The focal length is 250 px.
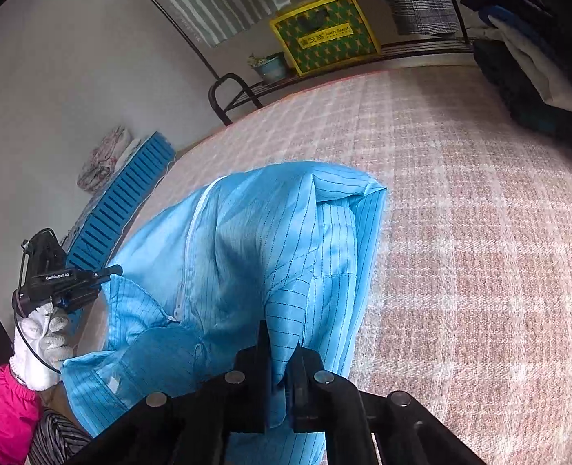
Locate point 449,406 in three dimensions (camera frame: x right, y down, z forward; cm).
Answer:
(9.3, 9.1, 9.2)

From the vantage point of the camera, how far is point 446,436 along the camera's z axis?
0.042 metres

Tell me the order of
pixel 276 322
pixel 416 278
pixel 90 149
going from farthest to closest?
pixel 90 149 > pixel 416 278 > pixel 276 322

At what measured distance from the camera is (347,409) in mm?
58

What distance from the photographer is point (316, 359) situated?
0.087 metres

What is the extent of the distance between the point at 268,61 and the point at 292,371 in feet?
3.568

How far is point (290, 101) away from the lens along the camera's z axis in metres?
0.478

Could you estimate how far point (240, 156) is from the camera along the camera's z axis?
42.1cm

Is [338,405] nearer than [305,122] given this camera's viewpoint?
Yes

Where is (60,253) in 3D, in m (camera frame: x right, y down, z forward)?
(-0.366, 0.021, 0.290)

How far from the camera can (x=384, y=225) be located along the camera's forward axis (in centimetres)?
18.7

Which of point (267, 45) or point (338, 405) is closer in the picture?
point (338, 405)

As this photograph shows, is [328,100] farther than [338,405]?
Yes

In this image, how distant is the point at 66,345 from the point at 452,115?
1.970 feet

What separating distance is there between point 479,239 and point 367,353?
113mm

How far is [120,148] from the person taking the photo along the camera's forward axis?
1843mm

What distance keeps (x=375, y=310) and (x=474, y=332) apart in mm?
68

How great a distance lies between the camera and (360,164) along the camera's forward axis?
0.249 meters

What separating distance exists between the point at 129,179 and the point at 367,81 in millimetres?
1896

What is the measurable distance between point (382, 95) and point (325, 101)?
10.5 centimetres

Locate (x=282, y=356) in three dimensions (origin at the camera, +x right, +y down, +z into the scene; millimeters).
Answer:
(-1, 48, 90)

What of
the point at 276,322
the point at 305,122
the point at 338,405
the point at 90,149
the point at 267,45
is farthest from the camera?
the point at 90,149

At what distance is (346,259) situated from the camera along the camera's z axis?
0.462 feet
